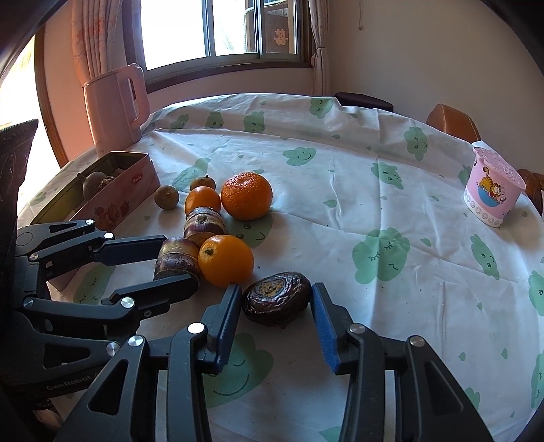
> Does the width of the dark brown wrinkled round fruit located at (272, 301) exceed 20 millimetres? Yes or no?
yes
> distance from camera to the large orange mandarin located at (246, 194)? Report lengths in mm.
168
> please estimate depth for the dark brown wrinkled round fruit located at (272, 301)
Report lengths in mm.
106
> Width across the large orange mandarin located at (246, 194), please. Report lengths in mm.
45
